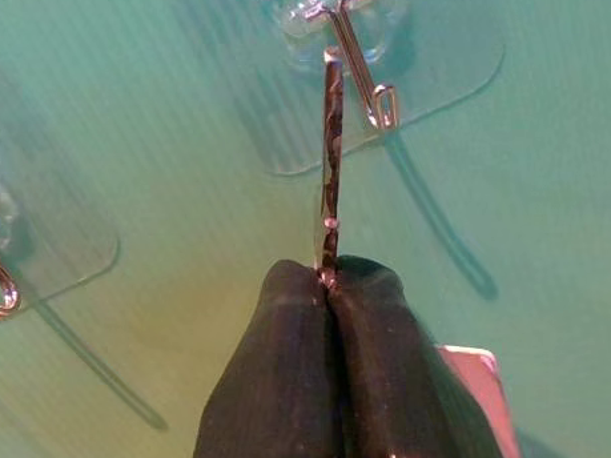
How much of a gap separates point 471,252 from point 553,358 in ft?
0.140

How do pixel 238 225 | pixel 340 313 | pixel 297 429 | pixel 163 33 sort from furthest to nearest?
1. pixel 238 225
2. pixel 163 33
3. pixel 340 313
4. pixel 297 429

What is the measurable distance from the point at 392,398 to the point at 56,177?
8.9 cm

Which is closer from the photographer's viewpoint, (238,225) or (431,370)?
(431,370)

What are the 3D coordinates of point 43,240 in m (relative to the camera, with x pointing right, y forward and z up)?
(-0.061, 0.123, -0.003)

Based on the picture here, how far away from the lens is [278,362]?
67 millimetres

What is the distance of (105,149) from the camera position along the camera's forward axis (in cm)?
11.4

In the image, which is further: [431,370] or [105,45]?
[105,45]

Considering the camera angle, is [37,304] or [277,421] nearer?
[277,421]

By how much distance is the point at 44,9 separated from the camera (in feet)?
0.328

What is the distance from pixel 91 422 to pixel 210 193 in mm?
83

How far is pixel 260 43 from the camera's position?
106 mm

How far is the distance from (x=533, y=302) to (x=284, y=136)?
7.6 centimetres

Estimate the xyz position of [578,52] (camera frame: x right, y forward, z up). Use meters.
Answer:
(0.054, 0.109, 0.035)

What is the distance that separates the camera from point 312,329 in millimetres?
74

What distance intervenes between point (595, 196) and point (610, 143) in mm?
13

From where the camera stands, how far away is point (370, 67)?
4.27 inches

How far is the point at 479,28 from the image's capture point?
0.347 feet

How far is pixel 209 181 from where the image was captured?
0.389 ft

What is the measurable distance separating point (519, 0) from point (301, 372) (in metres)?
0.082

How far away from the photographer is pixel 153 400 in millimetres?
150

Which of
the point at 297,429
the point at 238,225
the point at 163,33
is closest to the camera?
the point at 297,429

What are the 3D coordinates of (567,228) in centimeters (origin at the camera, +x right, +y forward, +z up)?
(6.0, 12.8, 0.0)
